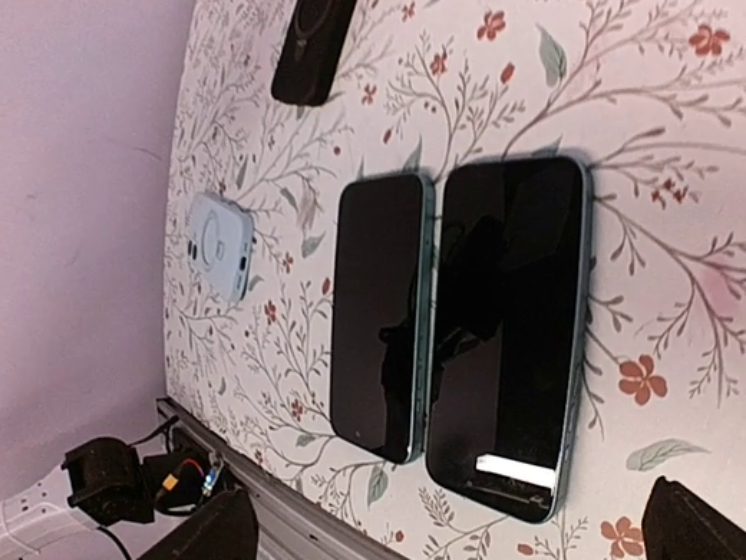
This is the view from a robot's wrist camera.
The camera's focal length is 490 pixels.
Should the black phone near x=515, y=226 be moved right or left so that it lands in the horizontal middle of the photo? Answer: Left
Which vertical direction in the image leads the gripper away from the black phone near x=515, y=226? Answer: Down
